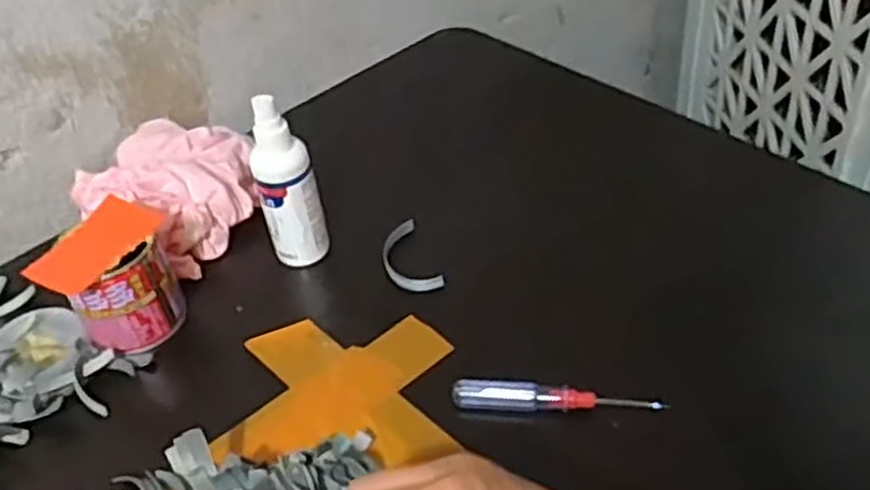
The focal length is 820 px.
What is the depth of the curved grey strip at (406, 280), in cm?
57.9
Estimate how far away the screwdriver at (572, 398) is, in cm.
47.7
